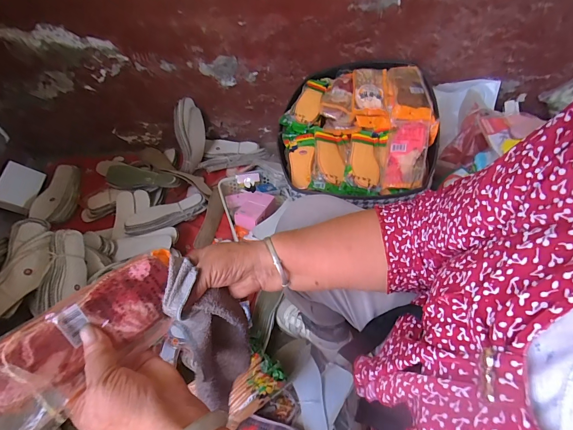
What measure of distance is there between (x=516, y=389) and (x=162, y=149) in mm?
1251

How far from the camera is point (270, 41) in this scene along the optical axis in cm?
94.2

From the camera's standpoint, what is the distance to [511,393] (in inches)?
6.65

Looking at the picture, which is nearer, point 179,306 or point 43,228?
point 179,306

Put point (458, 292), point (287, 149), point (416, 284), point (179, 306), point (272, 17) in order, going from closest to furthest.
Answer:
point (458, 292) < point (179, 306) < point (416, 284) < point (287, 149) < point (272, 17)

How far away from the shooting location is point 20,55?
892 mm

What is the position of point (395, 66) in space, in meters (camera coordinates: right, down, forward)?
(0.284, -0.386, 0.825)

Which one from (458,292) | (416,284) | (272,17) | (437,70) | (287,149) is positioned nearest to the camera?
(458,292)

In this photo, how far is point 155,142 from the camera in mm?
1181

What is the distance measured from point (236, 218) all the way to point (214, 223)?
142 millimetres

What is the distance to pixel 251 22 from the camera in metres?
0.891

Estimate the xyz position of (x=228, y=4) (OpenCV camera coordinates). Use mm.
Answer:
(-156, -565, 851)

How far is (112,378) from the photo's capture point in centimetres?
25.7

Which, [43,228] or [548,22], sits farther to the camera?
[548,22]

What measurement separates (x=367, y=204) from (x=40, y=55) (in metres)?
0.999

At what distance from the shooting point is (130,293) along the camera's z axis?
0.308 m

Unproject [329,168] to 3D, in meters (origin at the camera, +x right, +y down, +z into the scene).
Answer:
(0.097, -0.106, 0.719)

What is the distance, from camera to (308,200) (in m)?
0.441

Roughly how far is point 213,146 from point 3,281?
0.712m

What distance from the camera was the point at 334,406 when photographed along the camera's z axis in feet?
2.241

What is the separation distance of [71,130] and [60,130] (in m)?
0.035

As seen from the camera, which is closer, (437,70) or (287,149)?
(287,149)

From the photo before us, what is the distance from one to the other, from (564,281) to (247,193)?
85.7 cm
